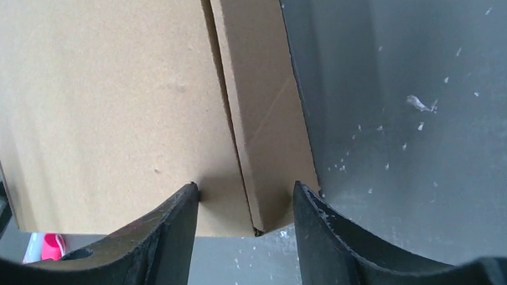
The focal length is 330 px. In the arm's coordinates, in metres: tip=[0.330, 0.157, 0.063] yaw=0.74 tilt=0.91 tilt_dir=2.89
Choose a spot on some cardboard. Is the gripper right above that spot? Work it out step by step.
Cardboard: pixel (140, 78)
Where the gripper would land: (246, 190)
Error right in the image ≈ -0.050 m
Error up in the image ≈ 0.051 m
Image right, in the arm's axes = (cos(yaw), sin(yaw)) = (cos(0.74), sin(0.74)) = (0.738, 0.674)
Image up, in the arm's axes = (-sin(yaw), cos(yaw)) = (-0.674, 0.738)
Move = error right * image right + error up * image up = -0.050 * (0.738, 0.674) + 0.051 * (-0.674, 0.738) = (-0.071, 0.004) m
Target = tip + move = (0.330, 0.157) + (-0.071, 0.004) = (0.259, 0.161) m
Length of the move = sqrt((-0.071)^2 + 0.004^2) = 0.071 m
Lined up (within 0.02 m)? 0.071 >= 0.02, so no
